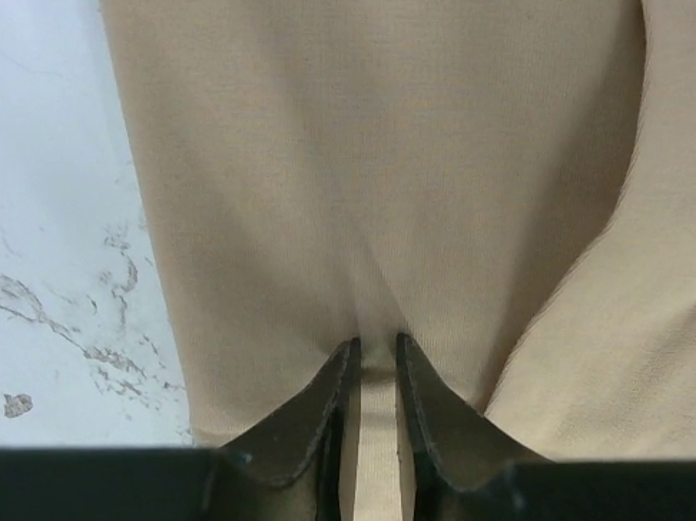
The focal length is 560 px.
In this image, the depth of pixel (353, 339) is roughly 14.7 cm.
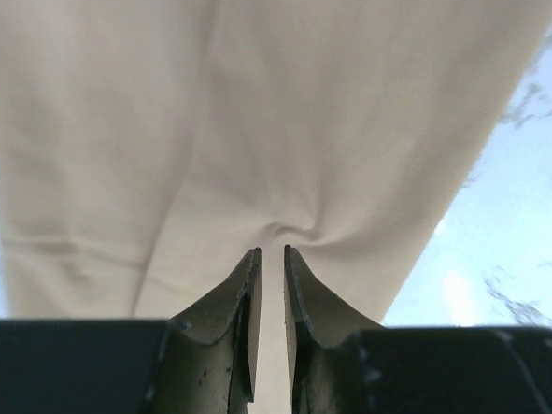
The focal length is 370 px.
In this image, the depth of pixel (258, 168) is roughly 17.2 cm.
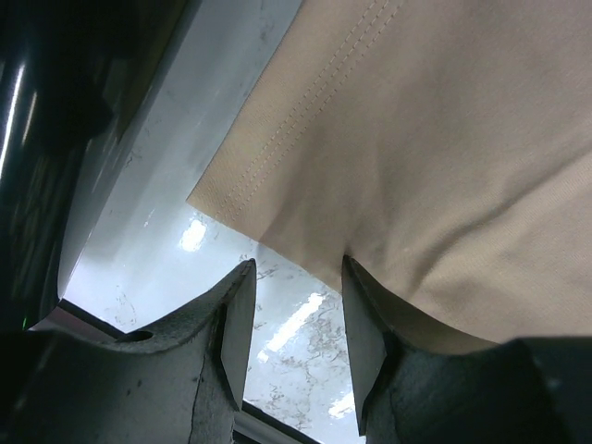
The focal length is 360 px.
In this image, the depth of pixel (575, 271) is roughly 13.5 cm.
